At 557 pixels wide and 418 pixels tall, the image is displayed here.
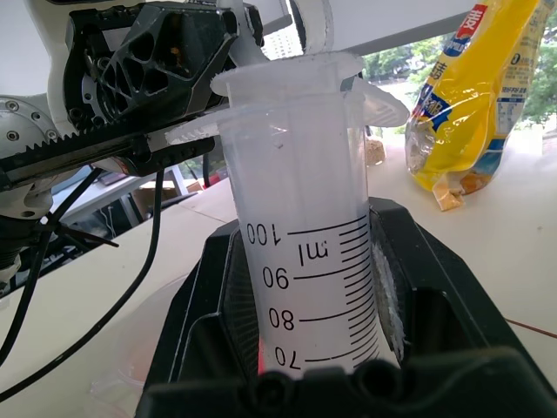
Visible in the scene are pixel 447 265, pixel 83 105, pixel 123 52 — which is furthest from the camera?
pixel 83 105

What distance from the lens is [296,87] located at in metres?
0.071

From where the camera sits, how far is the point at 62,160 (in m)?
0.106

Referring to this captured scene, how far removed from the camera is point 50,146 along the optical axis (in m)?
0.103

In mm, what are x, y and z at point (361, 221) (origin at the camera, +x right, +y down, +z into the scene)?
(20, 3, 78)

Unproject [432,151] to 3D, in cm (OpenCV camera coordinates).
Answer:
(16.9, -6.0, 36.3)

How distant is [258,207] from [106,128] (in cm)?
6.5

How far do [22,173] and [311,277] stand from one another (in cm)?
9.2

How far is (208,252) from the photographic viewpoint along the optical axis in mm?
79

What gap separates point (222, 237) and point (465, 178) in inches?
13.81

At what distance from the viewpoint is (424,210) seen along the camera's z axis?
0.390 meters

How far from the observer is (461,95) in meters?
0.333

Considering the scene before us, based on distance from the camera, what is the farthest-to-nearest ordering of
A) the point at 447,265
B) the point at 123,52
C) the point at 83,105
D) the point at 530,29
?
the point at 530,29 → the point at 83,105 → the point at 123,52 → the point at 447,265

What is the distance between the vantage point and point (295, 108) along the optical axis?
2.74 inches

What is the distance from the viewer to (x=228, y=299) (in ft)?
0.219

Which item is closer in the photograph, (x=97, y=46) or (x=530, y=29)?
(x=97, y=46)

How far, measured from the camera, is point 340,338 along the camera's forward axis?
0.079 meters

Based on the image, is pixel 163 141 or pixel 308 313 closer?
pixel 308 313

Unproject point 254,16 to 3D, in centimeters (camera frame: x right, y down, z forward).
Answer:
(-0.5, -5.0, 9.0)

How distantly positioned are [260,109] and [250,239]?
2.9 centimetres

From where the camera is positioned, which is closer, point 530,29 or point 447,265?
point 447,265

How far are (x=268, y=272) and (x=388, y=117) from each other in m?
0.048

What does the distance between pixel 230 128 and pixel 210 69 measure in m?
0.018
